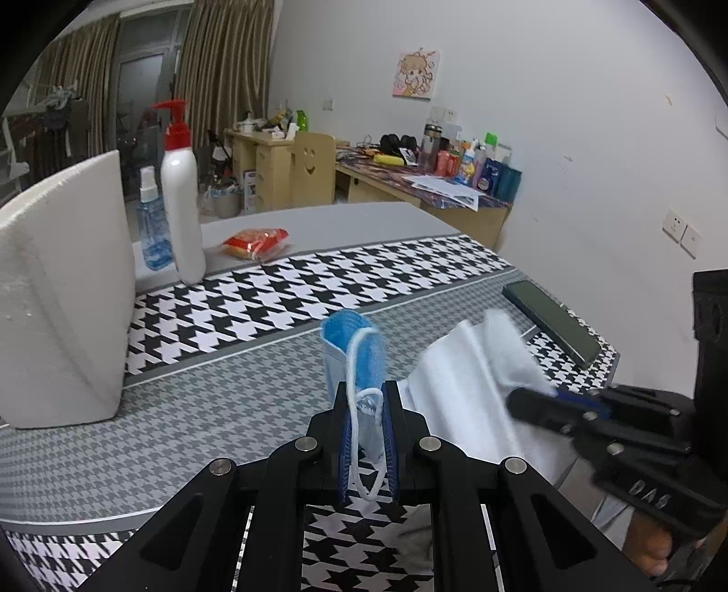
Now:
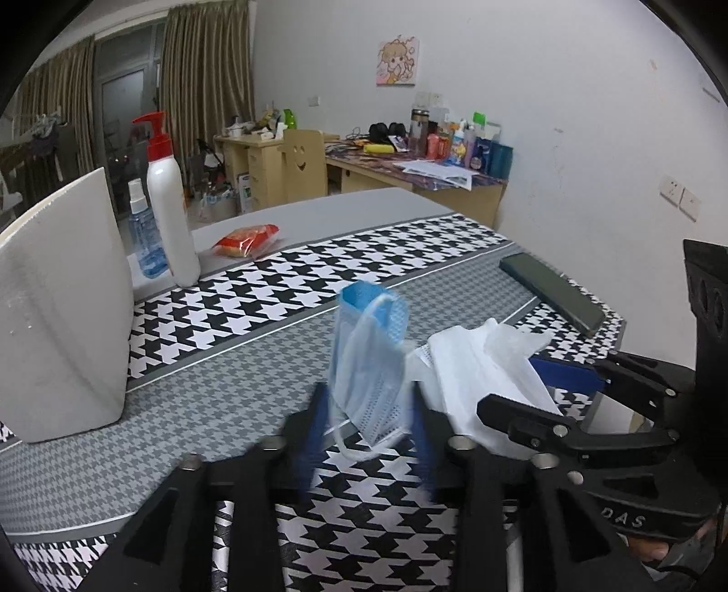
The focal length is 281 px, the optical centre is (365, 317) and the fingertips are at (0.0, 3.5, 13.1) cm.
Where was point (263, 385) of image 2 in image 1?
[267, 396]
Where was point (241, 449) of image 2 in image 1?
[243, 458]
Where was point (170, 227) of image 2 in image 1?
[181, 221]
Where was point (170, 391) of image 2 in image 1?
[169, 393]
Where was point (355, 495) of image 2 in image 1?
[357, 511]
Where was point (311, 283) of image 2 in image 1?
[318, 294]
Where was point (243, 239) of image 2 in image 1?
[251, 241]
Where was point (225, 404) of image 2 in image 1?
[227, 412]
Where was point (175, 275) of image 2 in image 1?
[180, 271]
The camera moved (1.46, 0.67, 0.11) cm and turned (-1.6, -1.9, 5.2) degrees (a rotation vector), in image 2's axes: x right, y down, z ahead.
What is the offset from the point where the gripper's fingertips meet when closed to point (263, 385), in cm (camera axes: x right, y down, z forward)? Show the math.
Same point in image 1: (267, 396)
Lens distortion: small
Without the rotation = (267, 396) rotated by (1.6, 1.9, -5.2) degrees = (285, 395)
Disparity in x = 285 - 263 = 22 px
Pixels from centre = 285 - 365 = -80 px
Depth = (focal length · move right - pixels from centre · move ahead) / disparity = (281 · 1.46 - (-80) · 0.11) / 22 = (410.26 - (-8.8)) / 22 = 419.06 / 22 = 19.0 cm
Right of the camera ≈ -7.4 cm
Down from the camera ≈ 5.0 cm
Offset = (right, down, depth) - fingertips = (-7.4, 5.0, 19.0) - (0.0, 3.5, 13.1) = (-7.4, 1.5, 5.9) cm
Between the fingers? no
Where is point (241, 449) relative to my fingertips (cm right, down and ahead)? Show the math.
Same point in image 1: (243, 458)
Lens distortion: too large to triangulate
Depth ≈ 14.4 cm
Right of the camera ≈ -7.5 cm
Down from the camera ≈ 8.0 cm
Offset = (right, down, depth) - fingertips = (-7.5, 8.0, 14.4) - (0.0, 3.5, 13.1) = (-7.5, 4.5, 1.3) cm
Between the fingers? no
